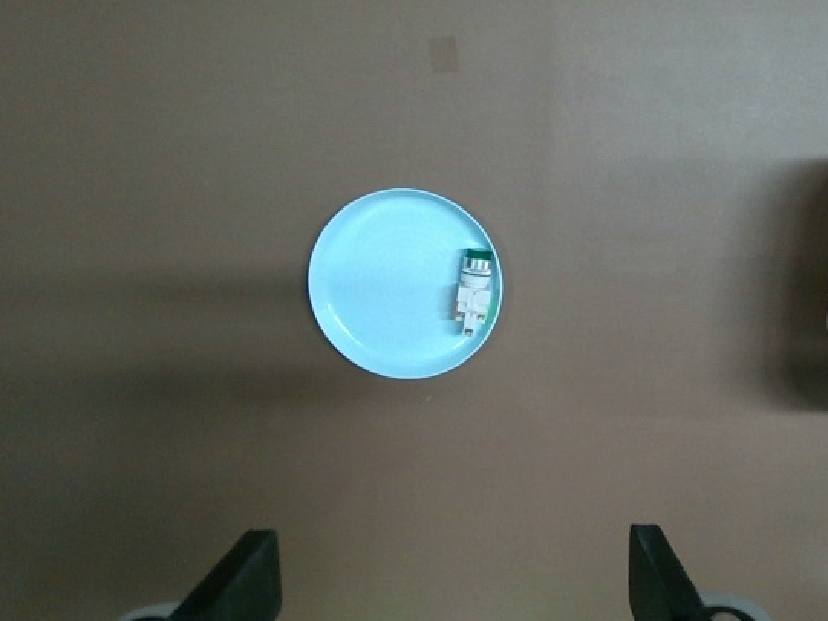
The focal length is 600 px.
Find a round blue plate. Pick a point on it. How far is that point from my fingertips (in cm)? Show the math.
Where the fingertips would meet: pixel (457, 540), depth: about 16.4 cm
Round blue plate: pixel (386, 263), depth: about 57.5 cm
Forward = object depth - fingertip depth = 57.5 - 16.4 = 41.1 cm
Right of the fingertips: about -9.5 cm
Down from the fingertips: about -11.4 cm
Total distance = sqrt(forward^2 + right^2 + down^2) = sqrt(41.1^2 + (-9.5)^2 + (-11.4)^2) = 43.7 cm
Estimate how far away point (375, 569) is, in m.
0.657
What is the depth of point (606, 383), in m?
0.607
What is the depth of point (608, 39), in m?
0.529
